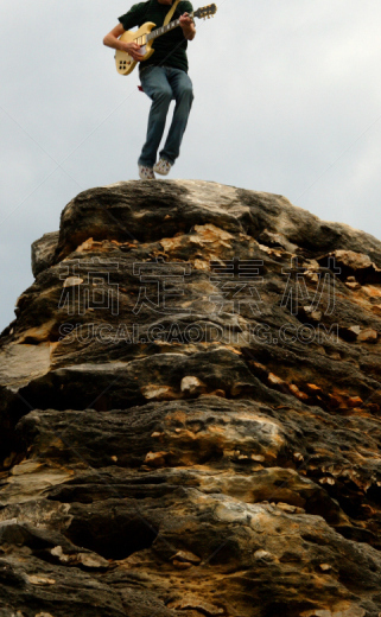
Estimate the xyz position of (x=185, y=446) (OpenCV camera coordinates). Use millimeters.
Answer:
(-37, 1077, 14261)

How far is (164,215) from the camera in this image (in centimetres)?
1891

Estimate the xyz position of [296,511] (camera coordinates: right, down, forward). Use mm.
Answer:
(808, 1557, 14001)

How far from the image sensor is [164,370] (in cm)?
1549

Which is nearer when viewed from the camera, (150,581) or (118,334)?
(150,581)

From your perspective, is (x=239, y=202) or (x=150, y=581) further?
(x=239, y=202)

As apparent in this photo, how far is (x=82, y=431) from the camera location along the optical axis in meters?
14.7

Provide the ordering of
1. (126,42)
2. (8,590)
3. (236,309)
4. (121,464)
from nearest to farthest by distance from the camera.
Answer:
(8,590) < (121,464) < (236,309) < (126,42)

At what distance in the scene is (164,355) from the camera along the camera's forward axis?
51.3 feet

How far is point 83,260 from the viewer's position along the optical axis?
1778 cm

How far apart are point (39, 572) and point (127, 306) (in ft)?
17.2

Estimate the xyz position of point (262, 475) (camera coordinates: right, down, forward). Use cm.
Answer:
(55, 128, 1401)

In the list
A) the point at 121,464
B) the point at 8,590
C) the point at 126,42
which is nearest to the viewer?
the point at 8,590

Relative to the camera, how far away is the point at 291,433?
49.5ft

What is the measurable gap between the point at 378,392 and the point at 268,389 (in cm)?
231

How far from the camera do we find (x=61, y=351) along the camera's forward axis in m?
16.5

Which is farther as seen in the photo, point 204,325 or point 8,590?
point 204,325

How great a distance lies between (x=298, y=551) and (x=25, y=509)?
81.6 inches

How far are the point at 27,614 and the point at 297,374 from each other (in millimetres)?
6111

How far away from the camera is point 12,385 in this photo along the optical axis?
16.3 metres

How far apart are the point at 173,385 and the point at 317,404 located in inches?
87.2

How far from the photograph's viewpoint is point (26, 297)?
18.2 metres

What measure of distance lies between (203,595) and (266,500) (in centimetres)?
151
